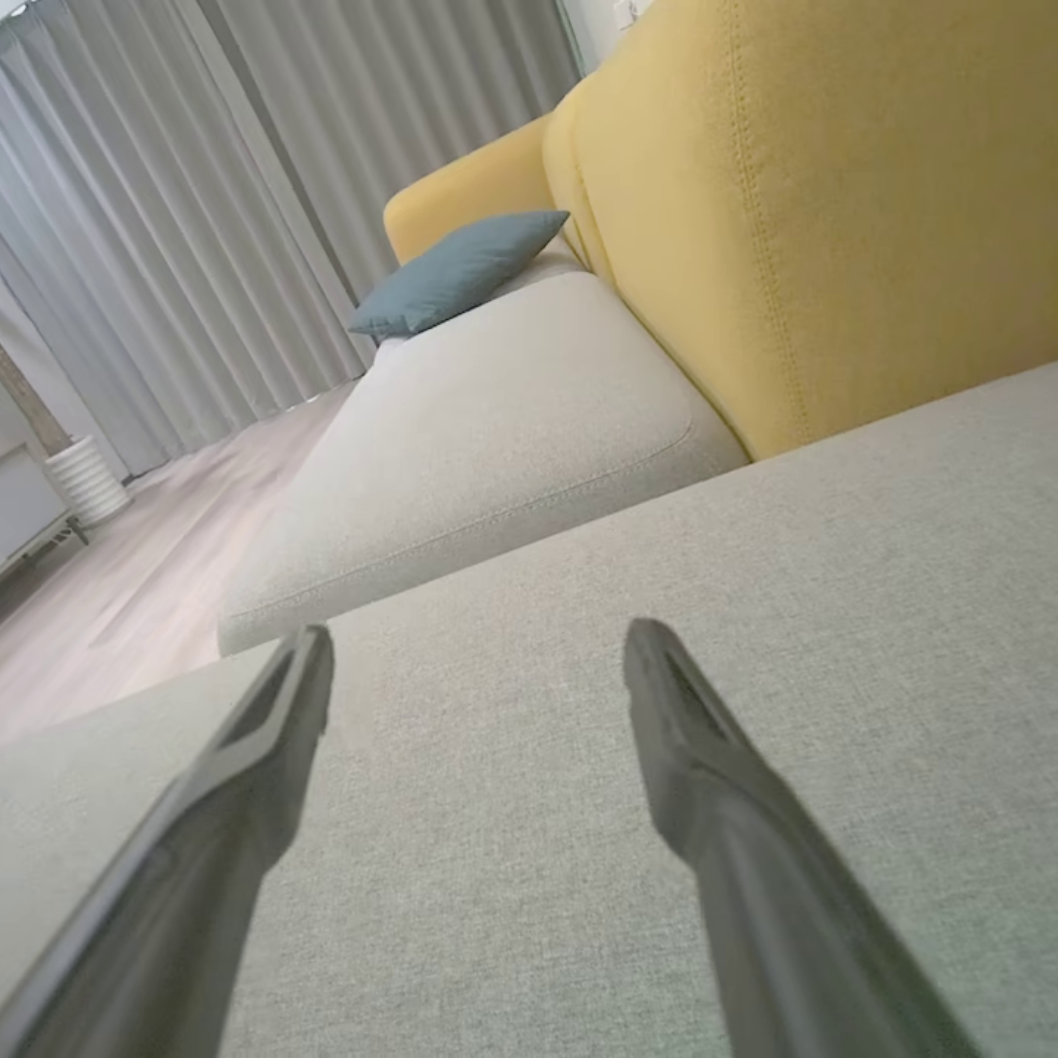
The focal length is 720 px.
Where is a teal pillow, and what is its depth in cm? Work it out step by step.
Location: (476, 259)
Edge pixels: (370, 334), (547, 211)
Size in the image = sqrt((547 - 370)^2 + (334 - 211)^2) = 216 px
True size ≈ 51.4 cm
Distance from the camera = focal length * true size / size in the image = 720 * 51.4 / 216 = 171.3 cm
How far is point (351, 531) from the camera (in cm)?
73.6
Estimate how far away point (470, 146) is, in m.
3.362
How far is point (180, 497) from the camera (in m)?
3.171
